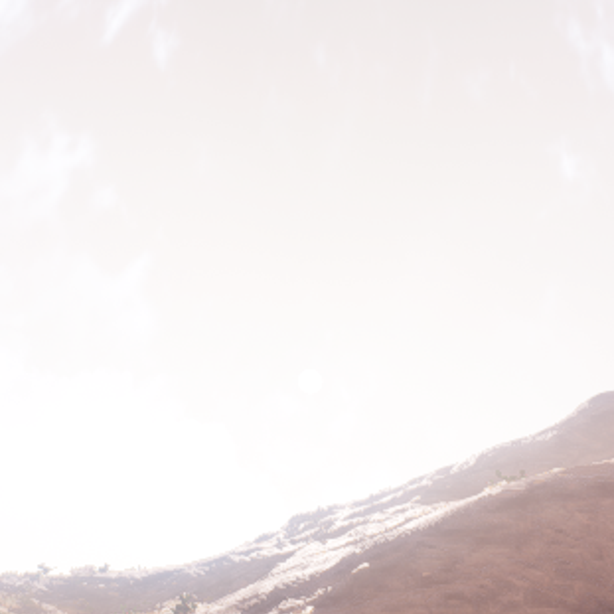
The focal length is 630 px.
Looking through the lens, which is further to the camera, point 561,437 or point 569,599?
point 561,437

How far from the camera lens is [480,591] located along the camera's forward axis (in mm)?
13288

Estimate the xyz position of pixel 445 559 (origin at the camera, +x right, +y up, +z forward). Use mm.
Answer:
(3243, -6092, 14938)

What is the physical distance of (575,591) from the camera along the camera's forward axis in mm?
13049

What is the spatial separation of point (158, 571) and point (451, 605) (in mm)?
21168

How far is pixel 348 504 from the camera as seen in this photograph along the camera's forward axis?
4123 centimetres

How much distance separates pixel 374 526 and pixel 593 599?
42.2ft

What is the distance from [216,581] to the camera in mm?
26327

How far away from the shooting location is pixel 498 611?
496 inches

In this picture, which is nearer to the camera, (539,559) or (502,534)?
(539,559)

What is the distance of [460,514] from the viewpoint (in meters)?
17.1

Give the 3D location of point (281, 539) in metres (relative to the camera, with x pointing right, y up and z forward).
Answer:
(-1.39, -12.19, 32.08)

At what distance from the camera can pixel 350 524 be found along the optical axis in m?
27.5

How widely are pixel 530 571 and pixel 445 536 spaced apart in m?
2.82

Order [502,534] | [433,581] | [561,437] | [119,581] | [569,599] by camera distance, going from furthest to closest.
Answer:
[561,437] > [119,581] > [502,534] > [433,581] > [569,599]

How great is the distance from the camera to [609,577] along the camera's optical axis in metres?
13.5

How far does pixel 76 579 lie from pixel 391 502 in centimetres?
1563

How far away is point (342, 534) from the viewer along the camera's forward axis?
26445 mm

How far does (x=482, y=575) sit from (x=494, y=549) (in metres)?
1.10

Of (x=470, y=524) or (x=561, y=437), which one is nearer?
(x=470, y=524)

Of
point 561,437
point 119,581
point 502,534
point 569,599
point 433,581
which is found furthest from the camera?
point 561,437

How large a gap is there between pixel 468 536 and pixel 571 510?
8.86 feet

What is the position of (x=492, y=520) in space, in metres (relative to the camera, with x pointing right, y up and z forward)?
(4.74, -5.60, 16.30)
